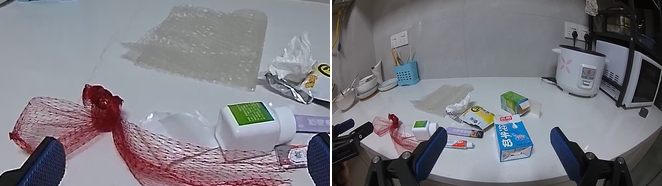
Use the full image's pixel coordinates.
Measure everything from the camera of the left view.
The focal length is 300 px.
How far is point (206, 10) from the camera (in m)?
0.560
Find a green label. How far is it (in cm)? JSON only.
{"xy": [250, 112], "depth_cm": 25.8}
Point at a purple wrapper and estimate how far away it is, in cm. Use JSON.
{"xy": [329, 124], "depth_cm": 29.5}
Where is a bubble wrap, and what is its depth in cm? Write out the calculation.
Position in the image: (207, 45)
Edges: (149, 30), (262, 52)
Size in pixels = √((262 − 149)² + (52 − 30)²) = 115 px
Real size ≈ 18.2 cm
Depth = focal length × real size ÷ size in pixels = 300 × 18.2 ÷ 115 = 47.5 cm
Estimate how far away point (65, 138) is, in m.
0.266
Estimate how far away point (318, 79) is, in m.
0.347
